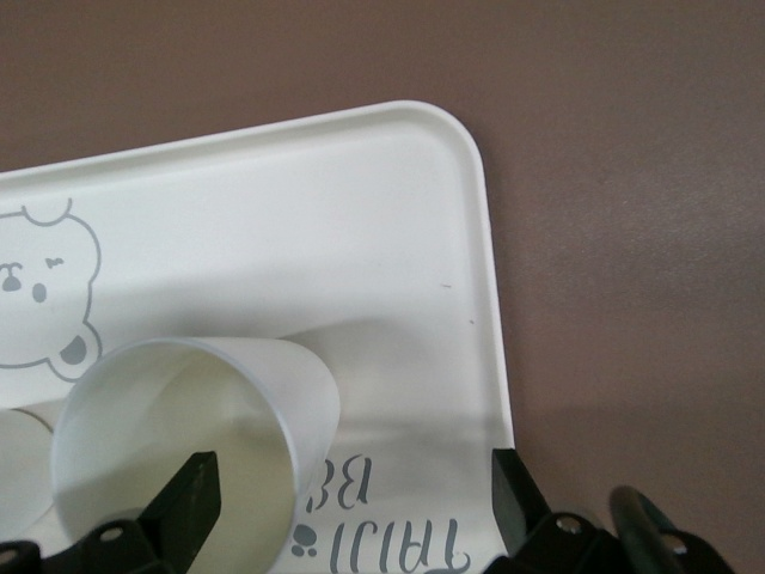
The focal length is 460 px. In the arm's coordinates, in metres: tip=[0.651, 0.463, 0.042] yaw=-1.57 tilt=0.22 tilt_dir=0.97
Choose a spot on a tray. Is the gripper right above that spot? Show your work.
Tray: pixel (330, 233)
Spot straight below the gripper: (376, 425)
Error right in the picture ≈ -0.020 m
Error up in the picture ≈ 0.085 m
Picture right, in the arm's axes = (cos(yaw), sin(yaw)) = (cos(-1.57), sin(-1.57)) = (0.001, -1.000)
Picture up, in the arm's axes = (-sin(yaw), cos(yaw)) = (1.000, 0.001)
Move = error right × picture right + error up × picture up = -0.020 × (0.001, -1.000) + 0.085 × (1.000, 0.001) = (0.085, 0.020) m
Goal = tip + move = (0.651, 0.463) + (0.085, 0.020) = (0.736, 0.483) m
Distance to move = √(0.085² + 0.020²) = 0.087 m
Lined up (within 0.02 m)? 0.087 ≥ 0.02, so no
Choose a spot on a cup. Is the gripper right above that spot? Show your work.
Cup: pixel (115, 433)
Spot straight below the gripper: (376, 425)
Error right in the picture ≈ -0.082 m
Error up in the picture ≈ 0.010 m
Picture right, in the arm's axes = (cos(yaw), sin(yaw)) = (cos(-1.57), sin(-1.57)) = (0.001, -1.000)
Picture up, in the arm's axes = (-sin(yaw), cos(yaw)) = (1.000, 0.001)
Move = error right × picture right + error up × picture up = -0.082 × (0.001, -1.000) + 0.010 × (1.000, 0.001) = (0.010, 0.082) m
Goal = tip + move = (0.651, 0.463) + (0.010, 0.082) = (0.661, 0.545) m
Distance to move = √(0.010² + 0.082²) = 0.083 m
Lined up (within 0.02 m)? 0.083 ≥ 0.02, so no
